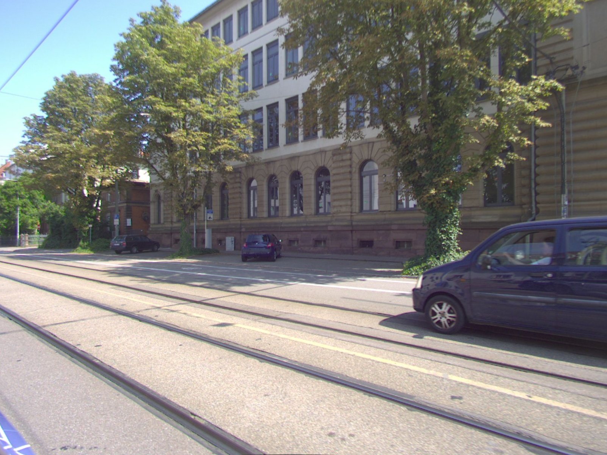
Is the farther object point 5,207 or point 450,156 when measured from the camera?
point 5,207

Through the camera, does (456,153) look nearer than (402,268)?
Yes

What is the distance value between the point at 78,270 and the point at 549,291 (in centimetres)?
1535

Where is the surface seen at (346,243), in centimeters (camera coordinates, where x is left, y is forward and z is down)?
(-248, 2203, 88)

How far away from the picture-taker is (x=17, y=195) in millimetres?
52287

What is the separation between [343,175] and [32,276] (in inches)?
623

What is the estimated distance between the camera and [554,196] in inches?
610

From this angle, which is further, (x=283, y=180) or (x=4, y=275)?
(x=283, y=180)

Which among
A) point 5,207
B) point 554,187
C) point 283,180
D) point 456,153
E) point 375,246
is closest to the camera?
point 456,153

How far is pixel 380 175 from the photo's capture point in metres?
21.0

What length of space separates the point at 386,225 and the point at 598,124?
954 cm

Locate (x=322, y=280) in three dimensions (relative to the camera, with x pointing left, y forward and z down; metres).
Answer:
(-0.56, 11.09, 1.51)

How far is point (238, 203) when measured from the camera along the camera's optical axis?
28.8 m

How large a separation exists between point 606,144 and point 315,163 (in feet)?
46.5

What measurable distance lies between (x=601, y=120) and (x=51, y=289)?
62.3 ft

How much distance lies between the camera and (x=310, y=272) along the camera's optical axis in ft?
45.5

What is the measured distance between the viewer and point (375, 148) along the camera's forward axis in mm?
21122

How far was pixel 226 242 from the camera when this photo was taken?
2861 cm

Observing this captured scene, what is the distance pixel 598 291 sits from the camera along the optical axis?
4.36 meters

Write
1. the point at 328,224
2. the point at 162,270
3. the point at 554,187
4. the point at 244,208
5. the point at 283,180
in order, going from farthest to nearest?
1. the point at 244,208
2. the point at 283,180
3. the point at 328,224
4. the point at 554,187
5. the point at 162,270

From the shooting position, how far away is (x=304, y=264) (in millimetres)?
17004

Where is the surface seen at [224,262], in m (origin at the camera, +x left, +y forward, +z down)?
(3.91, 18.71, 1.72)

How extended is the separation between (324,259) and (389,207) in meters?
4.51
